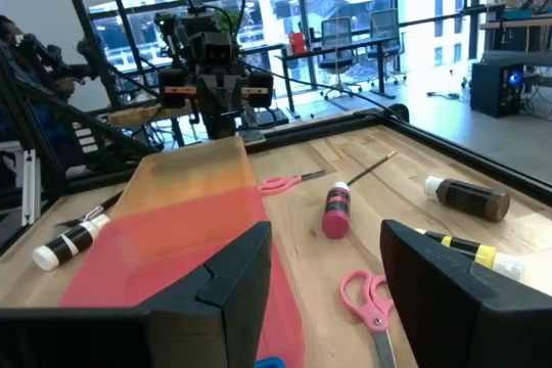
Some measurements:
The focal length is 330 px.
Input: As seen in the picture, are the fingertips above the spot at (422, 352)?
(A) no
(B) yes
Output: (B)
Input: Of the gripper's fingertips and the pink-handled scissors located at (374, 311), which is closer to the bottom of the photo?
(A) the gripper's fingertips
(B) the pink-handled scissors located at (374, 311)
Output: (B)
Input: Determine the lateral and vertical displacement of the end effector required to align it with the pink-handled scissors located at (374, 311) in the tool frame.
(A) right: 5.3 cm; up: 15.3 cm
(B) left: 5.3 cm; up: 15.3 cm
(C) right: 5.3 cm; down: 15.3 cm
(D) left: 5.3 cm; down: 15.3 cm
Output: (C)
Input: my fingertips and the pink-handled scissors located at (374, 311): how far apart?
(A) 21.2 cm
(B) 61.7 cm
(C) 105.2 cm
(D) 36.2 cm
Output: (A)
